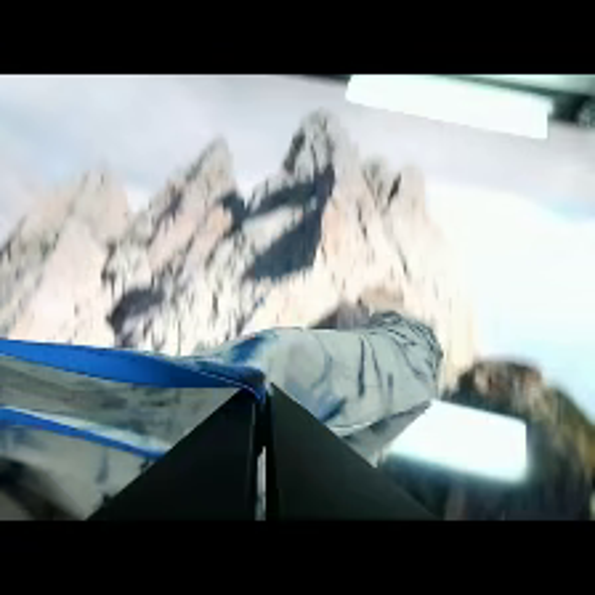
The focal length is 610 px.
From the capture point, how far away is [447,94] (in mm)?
913

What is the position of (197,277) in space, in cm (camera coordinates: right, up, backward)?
(-7.8, 6.8, -78.5)

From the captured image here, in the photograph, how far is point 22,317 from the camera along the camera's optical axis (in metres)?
0.740

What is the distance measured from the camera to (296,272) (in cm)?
78.8

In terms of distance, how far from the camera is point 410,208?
0.828 meters

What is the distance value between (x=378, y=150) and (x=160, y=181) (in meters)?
0.313

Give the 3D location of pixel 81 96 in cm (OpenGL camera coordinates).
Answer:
(-26.5, 34.9, -91.3)

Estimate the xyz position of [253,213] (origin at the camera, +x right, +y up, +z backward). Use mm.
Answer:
(-6, 159, -830)

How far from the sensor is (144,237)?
2.656ft

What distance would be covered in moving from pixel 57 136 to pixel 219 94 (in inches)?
9.74

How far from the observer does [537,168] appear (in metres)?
0.854

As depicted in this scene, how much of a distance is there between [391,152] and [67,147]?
0.462 metres

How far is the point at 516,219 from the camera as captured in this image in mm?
815

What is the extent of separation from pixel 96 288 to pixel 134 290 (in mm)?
47

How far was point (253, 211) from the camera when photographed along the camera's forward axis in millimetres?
831

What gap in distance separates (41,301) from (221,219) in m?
0.258

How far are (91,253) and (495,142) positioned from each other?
23.21 inches

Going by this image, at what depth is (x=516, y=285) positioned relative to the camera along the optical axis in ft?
2.521
